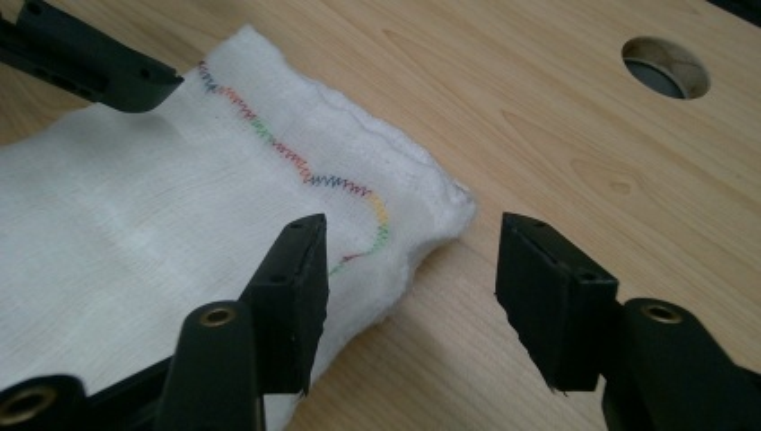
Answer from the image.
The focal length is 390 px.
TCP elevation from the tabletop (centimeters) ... 3.4
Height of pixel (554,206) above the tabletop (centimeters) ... 0.0
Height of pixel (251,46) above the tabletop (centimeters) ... 1.7
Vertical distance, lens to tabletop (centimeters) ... 13.5
